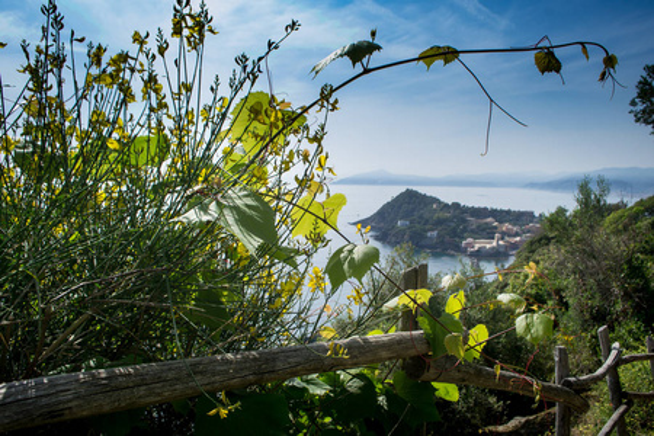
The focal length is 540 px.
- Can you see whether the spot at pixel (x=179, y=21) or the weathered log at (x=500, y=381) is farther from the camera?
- Looks like the weathered log at (x=500, y=381).
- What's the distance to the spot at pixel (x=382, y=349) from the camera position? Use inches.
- 83 inches from the camera.
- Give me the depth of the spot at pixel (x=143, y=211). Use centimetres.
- About 154 centimetres.
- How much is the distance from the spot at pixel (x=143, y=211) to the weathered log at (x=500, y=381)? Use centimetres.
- 191 centimetres or so.
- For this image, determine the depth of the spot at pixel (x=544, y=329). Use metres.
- Estimated at 2.00 metres.
